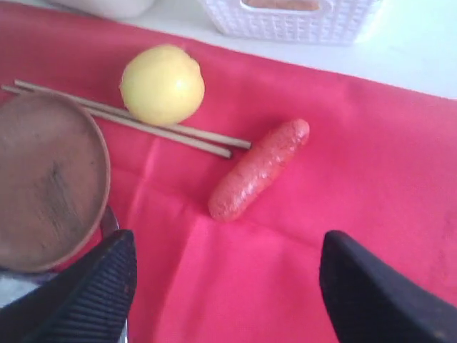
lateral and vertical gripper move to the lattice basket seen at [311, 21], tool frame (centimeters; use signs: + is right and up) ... (5.9, 7.6)
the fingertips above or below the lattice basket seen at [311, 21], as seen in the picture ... below
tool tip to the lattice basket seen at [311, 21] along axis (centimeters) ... 16.3
